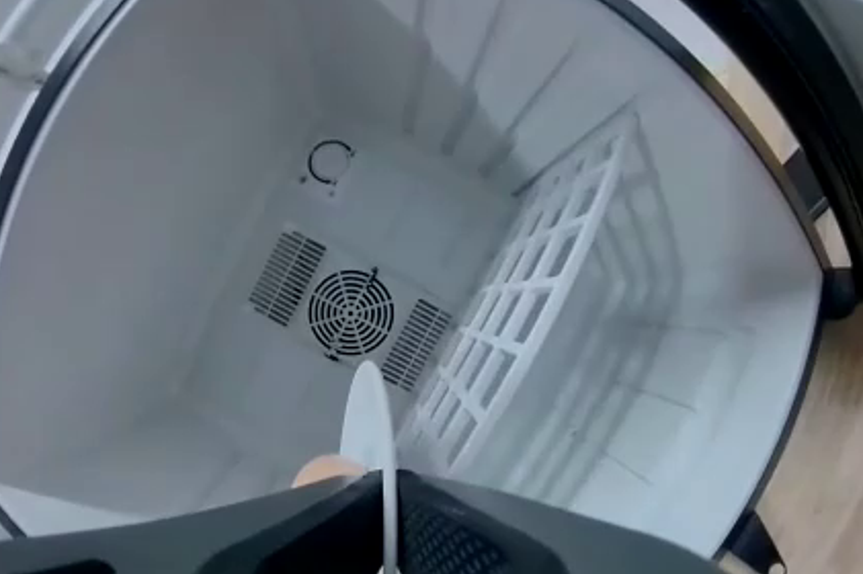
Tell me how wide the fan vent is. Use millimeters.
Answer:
83
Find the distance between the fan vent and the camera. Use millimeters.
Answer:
290
